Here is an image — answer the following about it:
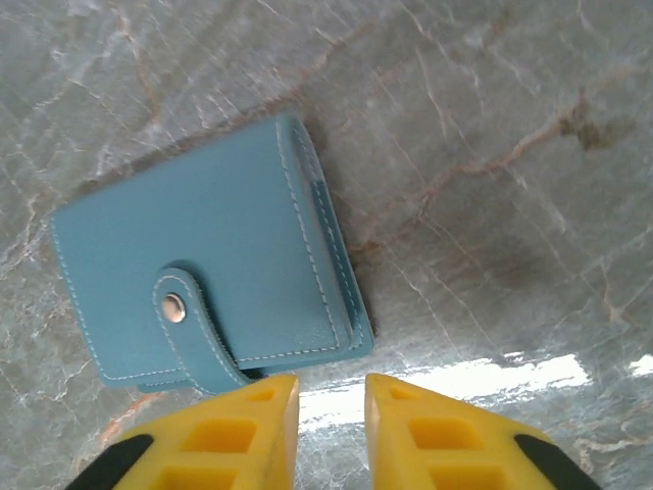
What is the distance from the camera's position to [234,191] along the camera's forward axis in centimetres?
11.8

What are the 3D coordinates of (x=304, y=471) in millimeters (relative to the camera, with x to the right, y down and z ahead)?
(-10, 87, 150)

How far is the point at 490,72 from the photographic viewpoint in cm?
10.9

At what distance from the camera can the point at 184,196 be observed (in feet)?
0.408

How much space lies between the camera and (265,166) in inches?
4.45

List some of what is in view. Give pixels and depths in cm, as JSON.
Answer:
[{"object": "card holder", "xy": [204, 296], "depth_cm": 12.6}]

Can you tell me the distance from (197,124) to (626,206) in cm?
13.3

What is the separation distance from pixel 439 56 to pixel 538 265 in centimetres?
6.6

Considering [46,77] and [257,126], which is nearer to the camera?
[257,126]

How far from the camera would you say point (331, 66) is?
122mm

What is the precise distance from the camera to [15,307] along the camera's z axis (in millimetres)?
186

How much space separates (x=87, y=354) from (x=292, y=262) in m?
0.123

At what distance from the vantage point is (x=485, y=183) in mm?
114

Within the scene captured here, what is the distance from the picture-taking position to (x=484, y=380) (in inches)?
4.87

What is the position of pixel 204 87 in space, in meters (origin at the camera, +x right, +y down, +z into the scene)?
(-0.043, -0.053, 0.136)

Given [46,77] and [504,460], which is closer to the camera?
[504,460]

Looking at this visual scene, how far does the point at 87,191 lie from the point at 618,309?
0.189m

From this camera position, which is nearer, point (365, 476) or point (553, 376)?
point (553, 376)
